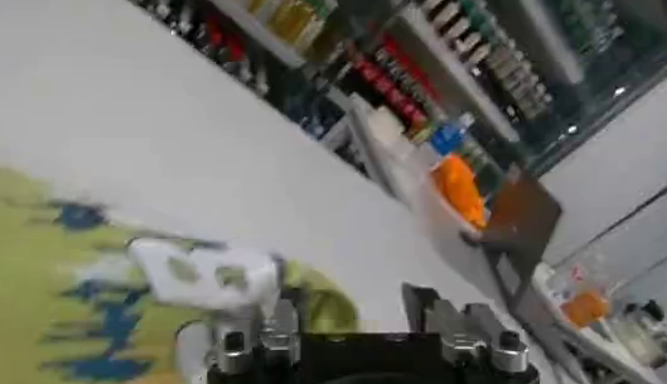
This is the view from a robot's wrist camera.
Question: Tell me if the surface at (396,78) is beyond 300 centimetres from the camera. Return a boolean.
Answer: False

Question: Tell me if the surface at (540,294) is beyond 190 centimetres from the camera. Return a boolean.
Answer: False

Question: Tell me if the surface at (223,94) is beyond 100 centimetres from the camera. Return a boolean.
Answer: False

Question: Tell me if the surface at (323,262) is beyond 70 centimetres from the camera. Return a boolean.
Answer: False

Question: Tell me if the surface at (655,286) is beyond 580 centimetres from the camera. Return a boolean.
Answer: False

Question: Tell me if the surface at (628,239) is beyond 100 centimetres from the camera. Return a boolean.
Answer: True

